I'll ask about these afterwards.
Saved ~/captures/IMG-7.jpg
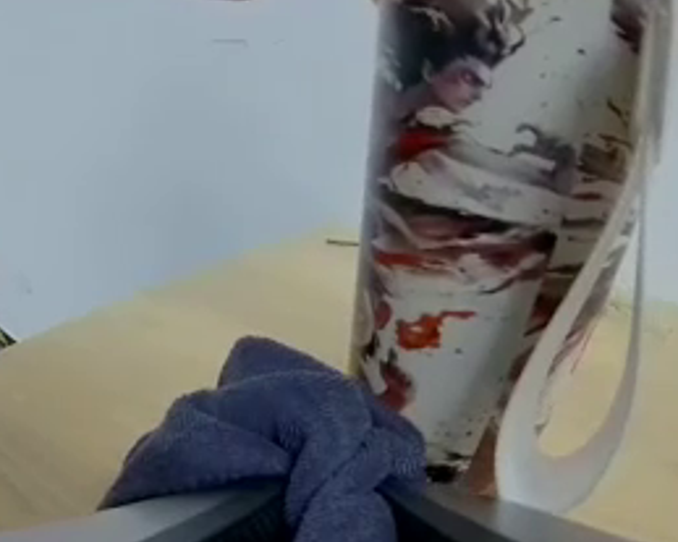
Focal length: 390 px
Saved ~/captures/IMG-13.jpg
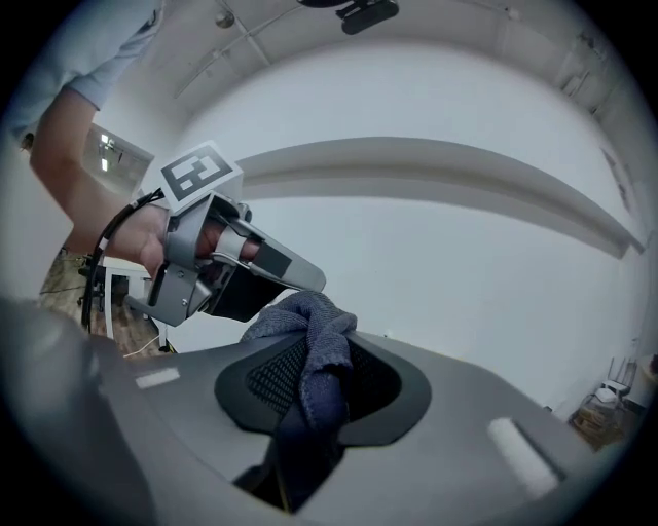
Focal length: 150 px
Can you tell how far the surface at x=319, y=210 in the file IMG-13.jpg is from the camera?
roughly 650 millimetres

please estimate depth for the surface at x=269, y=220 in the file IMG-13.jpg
roughly 730 millimetres

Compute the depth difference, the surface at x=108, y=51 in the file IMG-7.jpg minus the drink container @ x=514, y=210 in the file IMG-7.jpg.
roughly 626 millimetres

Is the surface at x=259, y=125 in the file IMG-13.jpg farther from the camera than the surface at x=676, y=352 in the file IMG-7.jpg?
yes

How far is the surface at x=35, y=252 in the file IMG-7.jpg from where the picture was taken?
roughly 1005 millimetres

